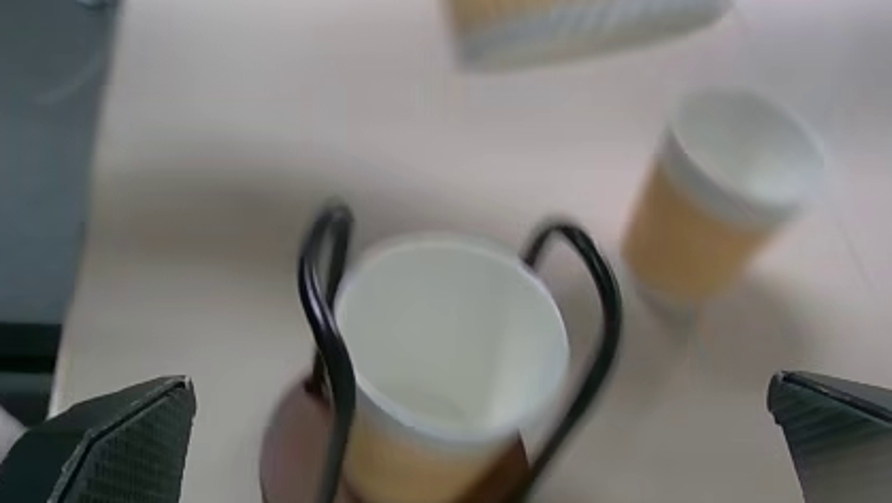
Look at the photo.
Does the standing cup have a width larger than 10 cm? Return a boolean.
false
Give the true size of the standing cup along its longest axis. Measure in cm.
Approximately 10.1 cm.
